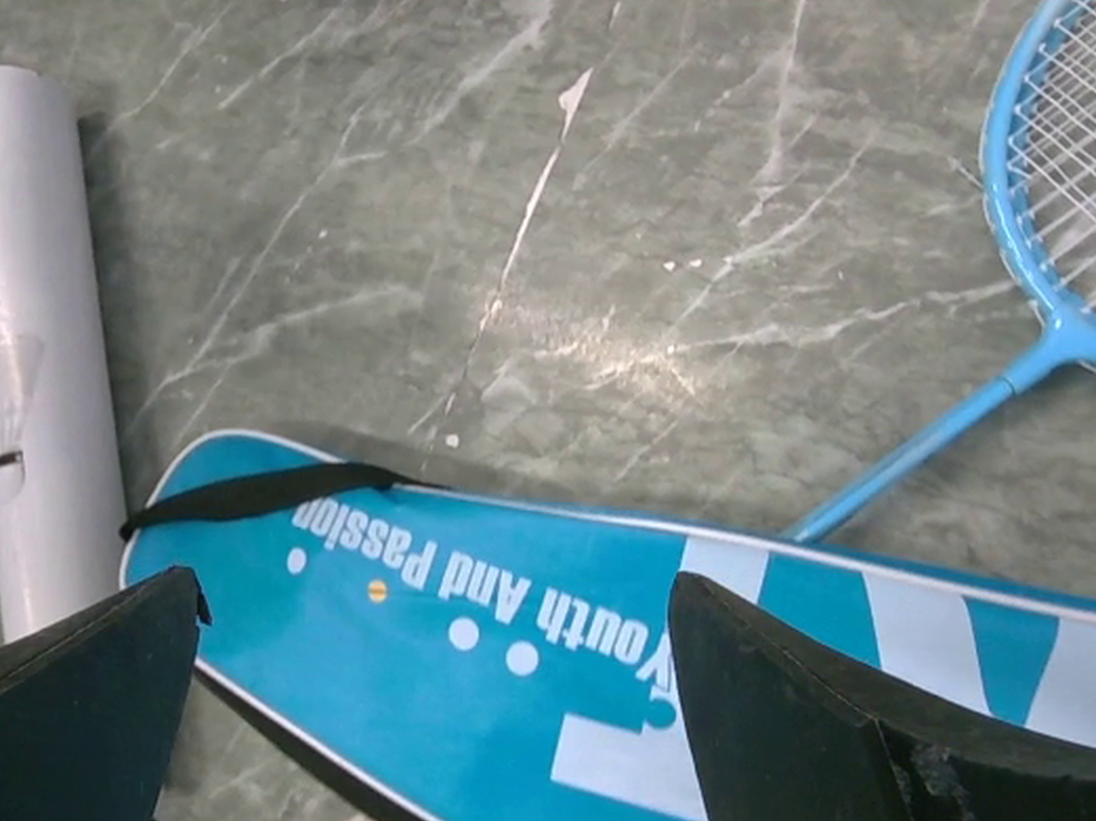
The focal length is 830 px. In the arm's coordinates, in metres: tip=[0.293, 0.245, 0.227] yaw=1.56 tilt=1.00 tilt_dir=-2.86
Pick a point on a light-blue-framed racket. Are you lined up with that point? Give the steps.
Light-blue-framed racket: at (1046, 141)
Going straight down, the gripper lands at: (630, 568)
Error right in the image ≈ 0.139 m
Error up in the image ≈ 0.149 m
Image right, in the arm's axes = (cos(yaw), sin(yaw)) = (cos(1.56), sin(1.56)) = (0.011, 1.000)
Image up, in the arm's axes = (-sin(yaw), cos(yaw)) = (-1.000, 0.011)
Move = error right × image right + error up × image up = 0.139 × (0.011, 1.000) + 0.149 × (-1.000, 0.011) = (-0.147, 0.141) m
New position = tip + move = (0.293, 0.245) + (-0.147, 0.141) = (0.146, 0.386) m
Distance to move = √((-0.147)² + 0.141²) = 0.204 m
Lined up (within 0.02 m)? 0.204 ≥ 0.02, so no
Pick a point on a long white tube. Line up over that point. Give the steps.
Long white tube: at (15, 162)
Going straight down, the gripper lands at: (630, 568)
Error right in the image ≈ -0.310 m
Error up in the image ≈ 0.203 m
Image right, in the arm's axes = (cos(yaw), sin(yaw)) = (cos(1.56), sin(1.56)) = (0.011, 1.000)
Image up, in the arm's axes = (-sin(yaw), cos(yaw)) = (-1.000, 0.011)
Move = error right × image right + error up × image up = -0.310 × (0.011, 1.000) + 0.203 × (-1.000, 0.011) = (-0.206, -0.308) m
New position = tip + move = (0.293, 0.245) + (-0.206, -0.308) = (0.087, -0.063) m
Distance to move = √((-0.206)² + (-0.308)²) = 0.371 m
Already lined up (within 0.02 m)? 0.371 ≥ 0.02, so no
